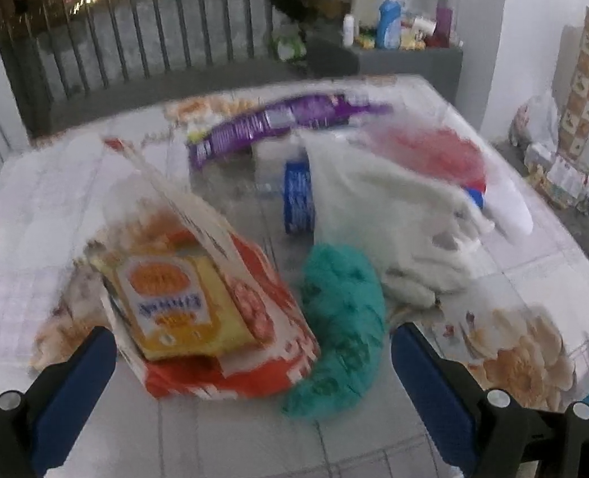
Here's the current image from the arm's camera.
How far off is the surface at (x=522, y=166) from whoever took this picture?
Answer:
Roughly 1235 millimetres.
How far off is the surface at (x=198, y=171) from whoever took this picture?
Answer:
Roughly 289 millimetres.
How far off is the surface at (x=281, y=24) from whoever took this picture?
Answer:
Roughly 2091 millimetres.
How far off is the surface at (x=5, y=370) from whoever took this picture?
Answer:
Roughly 191 millimetres.
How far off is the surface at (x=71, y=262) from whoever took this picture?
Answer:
Roughly 279 millimetres.
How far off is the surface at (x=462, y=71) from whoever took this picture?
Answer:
Roughly 1281 millimetres.
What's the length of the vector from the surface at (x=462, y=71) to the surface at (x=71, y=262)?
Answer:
Roughly 1597 millimetres.
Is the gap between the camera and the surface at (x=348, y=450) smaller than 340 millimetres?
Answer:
Yes.
